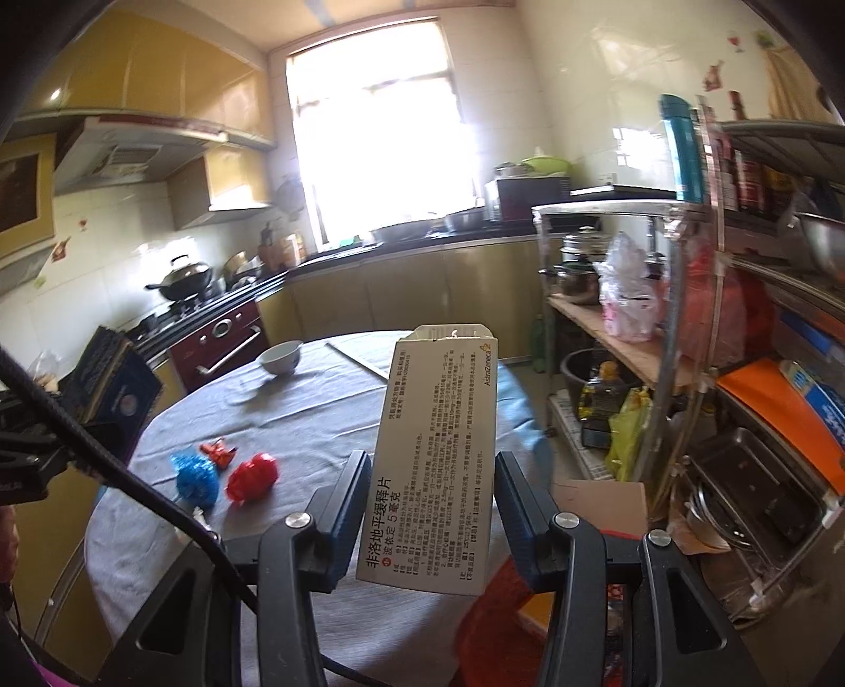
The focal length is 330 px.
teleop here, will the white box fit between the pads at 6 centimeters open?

Yes.

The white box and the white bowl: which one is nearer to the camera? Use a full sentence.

Weighing the white box against the white bowl for camera distance, the nearer is the white box.

